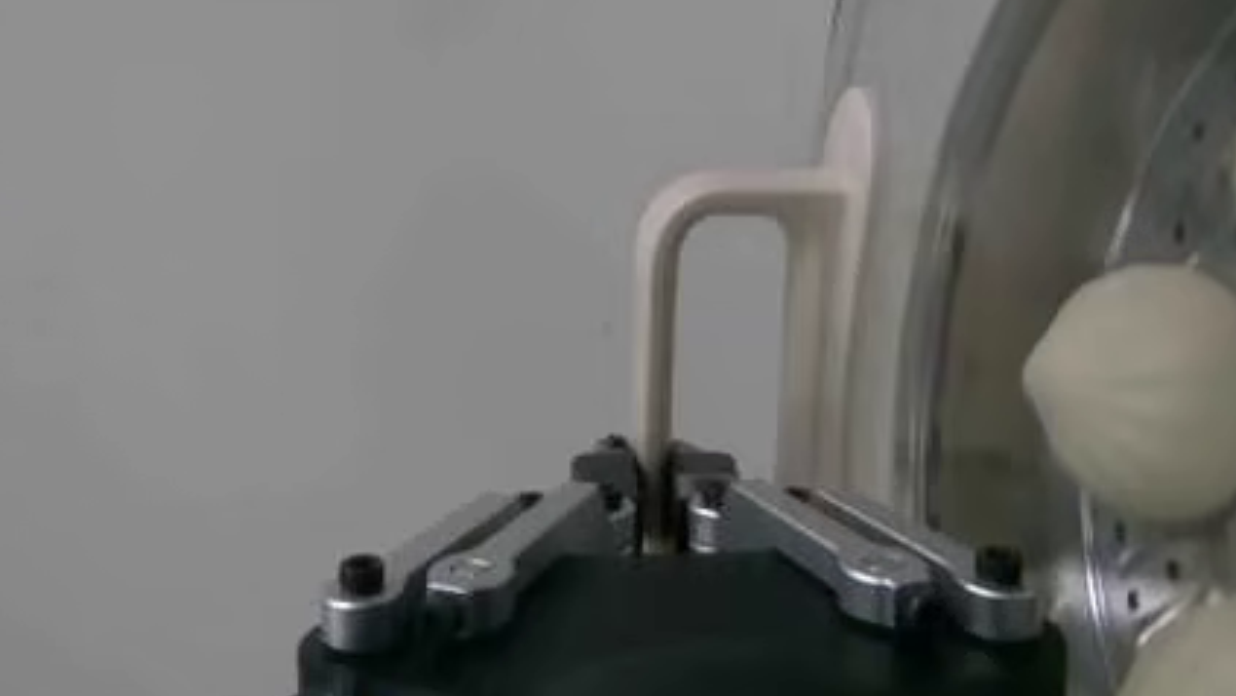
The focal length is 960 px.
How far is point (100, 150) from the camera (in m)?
0.54
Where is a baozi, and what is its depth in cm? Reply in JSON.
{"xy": [1146, 390], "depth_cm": 27.4}
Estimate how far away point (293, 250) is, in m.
0.55
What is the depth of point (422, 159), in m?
0.54
